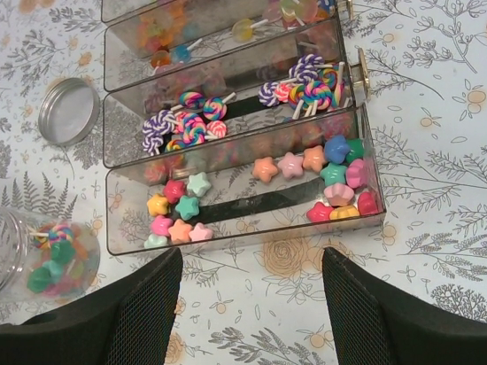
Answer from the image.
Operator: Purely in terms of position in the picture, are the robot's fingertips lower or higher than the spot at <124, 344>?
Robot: Higher.
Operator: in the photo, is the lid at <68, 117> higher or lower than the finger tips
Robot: Higher.
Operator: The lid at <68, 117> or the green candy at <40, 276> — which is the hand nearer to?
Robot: The green candy.
